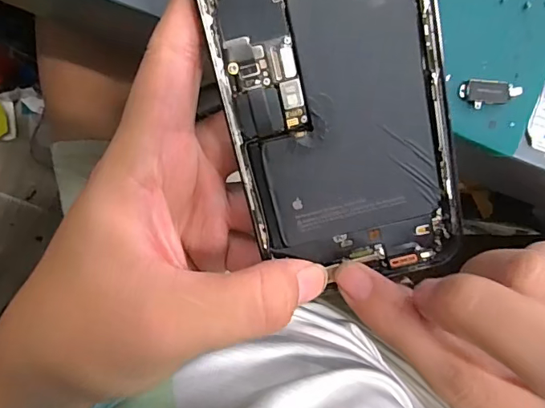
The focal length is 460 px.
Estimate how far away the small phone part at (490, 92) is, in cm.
21.7
